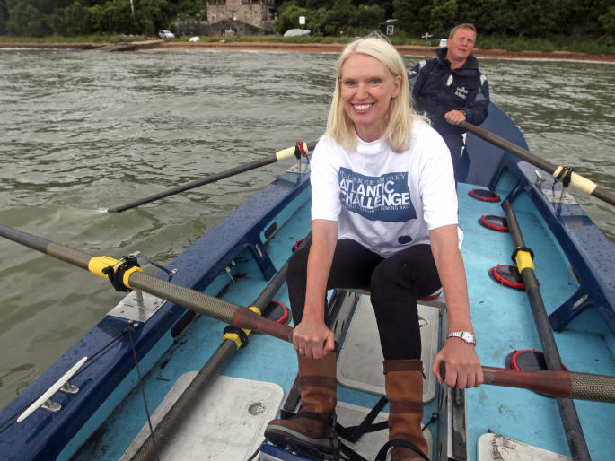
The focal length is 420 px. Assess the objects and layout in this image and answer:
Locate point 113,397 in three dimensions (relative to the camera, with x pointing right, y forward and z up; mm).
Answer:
(-882, 1927, -760)

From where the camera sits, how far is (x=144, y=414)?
1985 mm

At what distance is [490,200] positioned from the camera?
4525 millimetres

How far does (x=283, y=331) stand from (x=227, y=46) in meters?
46.5

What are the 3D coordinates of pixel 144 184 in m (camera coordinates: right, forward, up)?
(-2.50, 6.38, 0.71)

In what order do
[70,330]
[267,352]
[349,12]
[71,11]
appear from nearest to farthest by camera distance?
[267,352] < [70,330] < [349,12] < [71,11]

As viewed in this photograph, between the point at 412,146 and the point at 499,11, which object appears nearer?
the point at 412,146

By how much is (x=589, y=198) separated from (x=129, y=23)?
66.0 m

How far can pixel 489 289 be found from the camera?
295 cm

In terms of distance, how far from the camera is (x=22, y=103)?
1260cm

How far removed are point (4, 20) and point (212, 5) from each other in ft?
103

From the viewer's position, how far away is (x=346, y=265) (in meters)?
1.81

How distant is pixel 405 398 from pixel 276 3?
81692mm

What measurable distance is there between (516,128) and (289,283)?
4.59 metres

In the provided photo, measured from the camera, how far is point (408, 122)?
5.63ft

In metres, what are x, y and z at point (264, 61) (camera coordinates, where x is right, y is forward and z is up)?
(-2.97, 28.56, 11.70)

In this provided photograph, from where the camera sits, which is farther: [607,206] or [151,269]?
[607,206]

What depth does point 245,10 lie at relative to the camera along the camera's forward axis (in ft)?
213

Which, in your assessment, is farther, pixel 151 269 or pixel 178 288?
pixel 151 269

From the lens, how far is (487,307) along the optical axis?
2.77 m

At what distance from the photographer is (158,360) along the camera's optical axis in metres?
2.27

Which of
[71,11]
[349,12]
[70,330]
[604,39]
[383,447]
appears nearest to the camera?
[383,447]

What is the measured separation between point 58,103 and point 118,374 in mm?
13512
